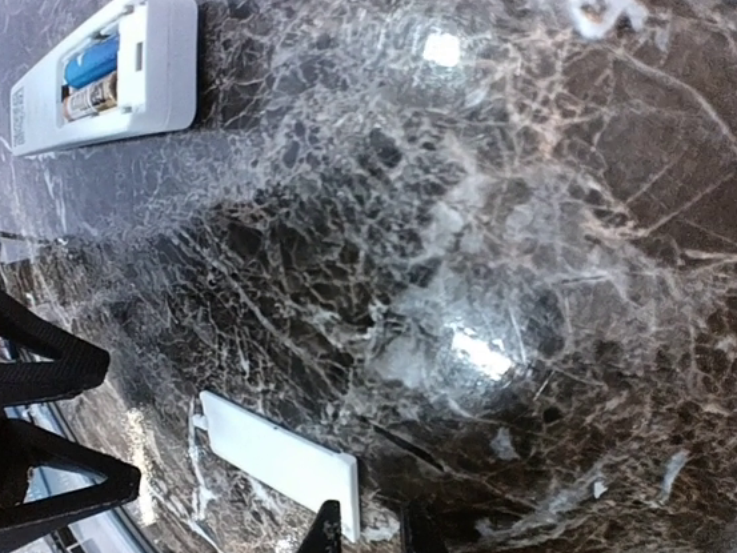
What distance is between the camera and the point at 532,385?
0.071 meters

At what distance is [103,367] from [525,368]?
0.123m

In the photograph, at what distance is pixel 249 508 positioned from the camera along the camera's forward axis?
13.9 centimetres

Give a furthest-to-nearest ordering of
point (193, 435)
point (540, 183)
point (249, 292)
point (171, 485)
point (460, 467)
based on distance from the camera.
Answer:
1. point (171, 485)
2. point (193, 435)
3. point (249, 292)
4. point (460, 467)
5. point (540, 183)

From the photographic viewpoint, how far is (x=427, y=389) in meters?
0.083

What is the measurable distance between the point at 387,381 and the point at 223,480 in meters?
0.094

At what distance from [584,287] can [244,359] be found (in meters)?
0.087

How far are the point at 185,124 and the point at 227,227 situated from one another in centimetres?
2.8

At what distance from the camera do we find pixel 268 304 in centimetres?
10.5

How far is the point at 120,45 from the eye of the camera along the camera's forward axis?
0.292 feet

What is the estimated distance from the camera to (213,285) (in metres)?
0.117

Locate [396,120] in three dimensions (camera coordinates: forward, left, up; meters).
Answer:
(0.074, -0.005, 0.026)

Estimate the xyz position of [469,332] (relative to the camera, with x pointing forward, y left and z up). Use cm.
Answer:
(7.5, -1.7, -0.9)

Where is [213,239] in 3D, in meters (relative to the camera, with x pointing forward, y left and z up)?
(0.112, 0.040, 0.010)

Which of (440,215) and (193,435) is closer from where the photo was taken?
(440,215)

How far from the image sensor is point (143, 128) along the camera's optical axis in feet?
0.311

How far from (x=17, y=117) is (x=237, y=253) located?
0.489 ft

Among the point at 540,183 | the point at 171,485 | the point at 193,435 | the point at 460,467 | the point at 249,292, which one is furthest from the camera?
the point at 171,485

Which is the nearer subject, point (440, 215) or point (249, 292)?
point (440, 215)

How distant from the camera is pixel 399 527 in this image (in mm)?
96

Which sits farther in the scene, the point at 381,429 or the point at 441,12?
the point at 381,429

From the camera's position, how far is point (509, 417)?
0.243ft

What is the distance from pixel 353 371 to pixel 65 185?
175mm
